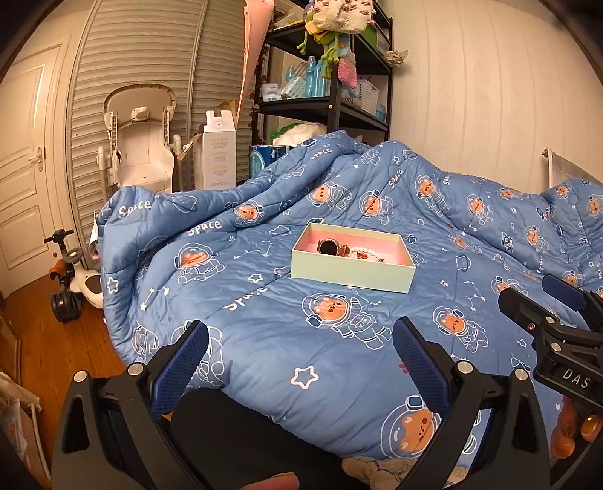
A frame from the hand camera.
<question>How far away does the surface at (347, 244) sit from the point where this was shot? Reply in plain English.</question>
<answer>The surface at (347, 244) lies at roughly 48.8 cm from the camera.</answer>
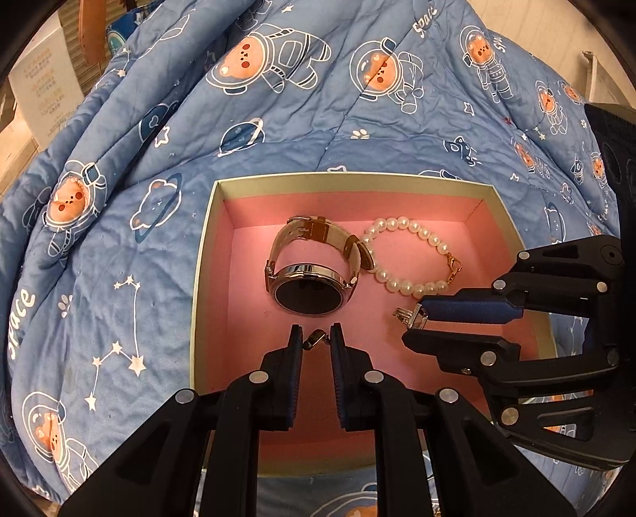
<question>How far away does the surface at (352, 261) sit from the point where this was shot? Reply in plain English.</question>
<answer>The surface at (352, 261) lies at roughly 14.9 cm from the camera.</answer>
